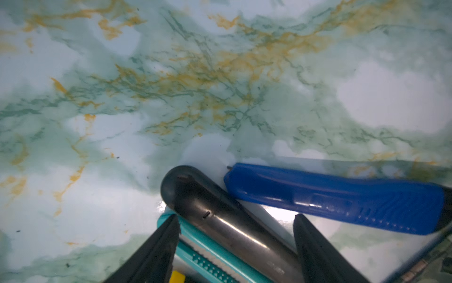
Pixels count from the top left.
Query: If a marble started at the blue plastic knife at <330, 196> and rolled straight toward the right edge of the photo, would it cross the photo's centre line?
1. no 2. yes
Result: 1
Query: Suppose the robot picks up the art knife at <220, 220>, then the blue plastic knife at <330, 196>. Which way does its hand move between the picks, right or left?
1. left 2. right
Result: 2
